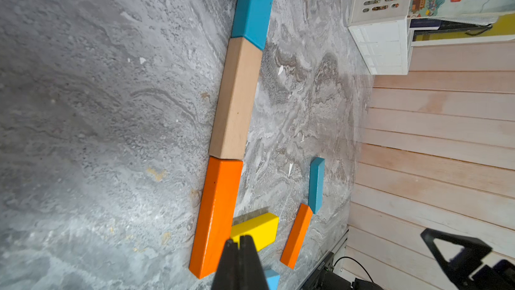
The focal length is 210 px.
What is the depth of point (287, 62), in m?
0.247
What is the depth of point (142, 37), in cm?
12.0
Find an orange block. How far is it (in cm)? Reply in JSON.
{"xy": [224, 171], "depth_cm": 16.9}
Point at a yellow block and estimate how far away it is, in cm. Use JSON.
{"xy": [259, 227], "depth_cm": 22.3}
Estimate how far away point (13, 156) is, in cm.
8.8
